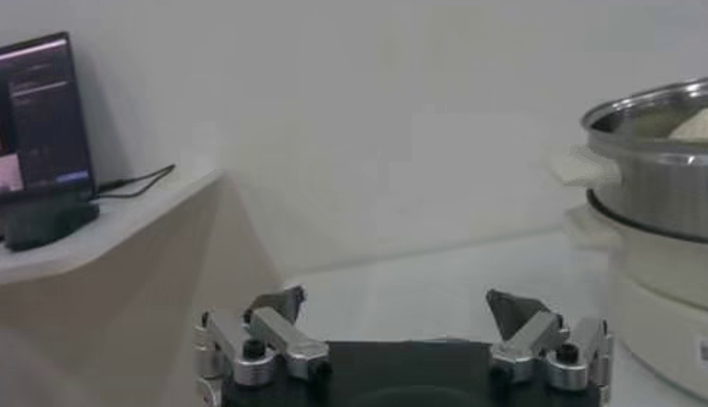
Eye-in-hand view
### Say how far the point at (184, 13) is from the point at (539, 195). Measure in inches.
~23.9 in

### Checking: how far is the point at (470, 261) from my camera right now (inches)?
~27.4 in

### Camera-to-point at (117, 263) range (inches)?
~33.6 in

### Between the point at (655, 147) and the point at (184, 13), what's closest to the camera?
the point at (655, 147)

